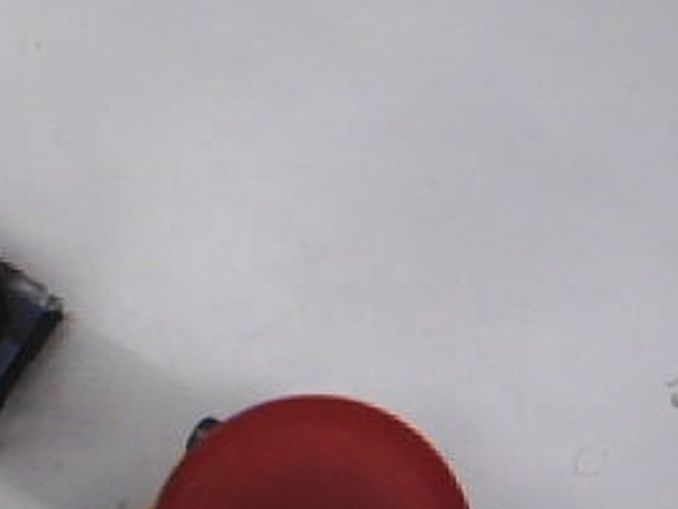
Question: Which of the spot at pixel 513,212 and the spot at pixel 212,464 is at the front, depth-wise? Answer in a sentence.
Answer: It looks like the spot at pixel 212,464 is nearer.

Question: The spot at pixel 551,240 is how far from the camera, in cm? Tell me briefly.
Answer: Looks like 23.4 cm.

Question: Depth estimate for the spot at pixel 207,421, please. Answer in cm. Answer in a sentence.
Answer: Its depth is about 21.7 cm.

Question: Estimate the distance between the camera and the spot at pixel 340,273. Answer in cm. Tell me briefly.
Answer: Roughly 22.8 cm.

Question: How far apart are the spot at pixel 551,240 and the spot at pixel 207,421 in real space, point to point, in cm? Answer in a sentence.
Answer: The distance is about 7.2 cm.

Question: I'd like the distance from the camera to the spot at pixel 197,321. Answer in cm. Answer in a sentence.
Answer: The camera is 22.3 cm from the spot at pixel 197,321.

